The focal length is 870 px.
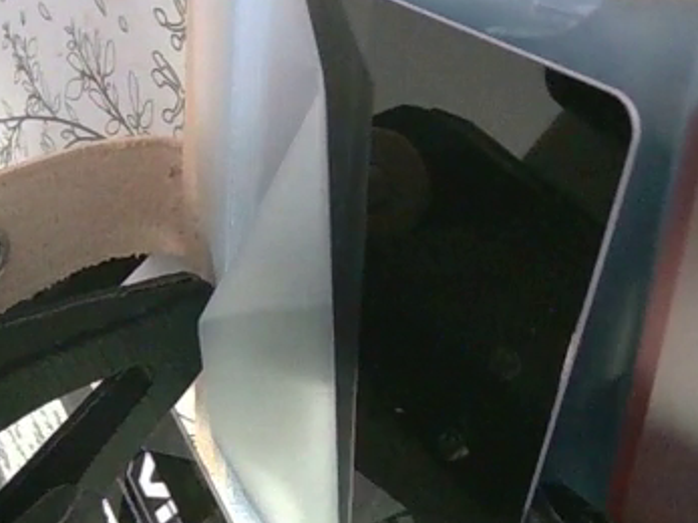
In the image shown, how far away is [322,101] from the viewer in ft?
0.335

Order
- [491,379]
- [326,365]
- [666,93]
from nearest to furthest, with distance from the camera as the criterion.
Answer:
1. [666,93]
2. [491,379]
3. [326,365]

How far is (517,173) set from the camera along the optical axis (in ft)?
0.275

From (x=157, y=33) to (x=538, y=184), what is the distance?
0.284ft

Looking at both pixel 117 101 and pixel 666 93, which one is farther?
pixel 117 101

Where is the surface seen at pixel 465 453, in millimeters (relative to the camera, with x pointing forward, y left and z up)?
(98, -13, -21)

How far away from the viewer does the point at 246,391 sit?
0.429ft

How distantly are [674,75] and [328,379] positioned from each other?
0.060 m

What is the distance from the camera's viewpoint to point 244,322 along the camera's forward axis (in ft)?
0.417

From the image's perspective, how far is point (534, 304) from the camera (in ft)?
0.282

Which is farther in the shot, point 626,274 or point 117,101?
point 117,101

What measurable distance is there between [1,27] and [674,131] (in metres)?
0.166

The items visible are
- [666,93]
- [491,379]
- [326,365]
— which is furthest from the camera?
[326,365]

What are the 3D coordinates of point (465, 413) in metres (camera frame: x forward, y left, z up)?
(0.096, -0.013, -0.017)

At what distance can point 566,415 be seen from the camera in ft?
0.285

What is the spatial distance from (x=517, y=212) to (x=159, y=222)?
0.249 ft

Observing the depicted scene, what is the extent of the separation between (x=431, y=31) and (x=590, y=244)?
1.07 inches

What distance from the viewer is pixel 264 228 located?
0.390 feet

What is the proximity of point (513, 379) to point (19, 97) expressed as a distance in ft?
0.485

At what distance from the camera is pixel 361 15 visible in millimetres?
95

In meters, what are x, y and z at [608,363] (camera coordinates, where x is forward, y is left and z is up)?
(0.081, -0.024, -0.009)

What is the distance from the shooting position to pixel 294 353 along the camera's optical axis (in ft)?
0.386
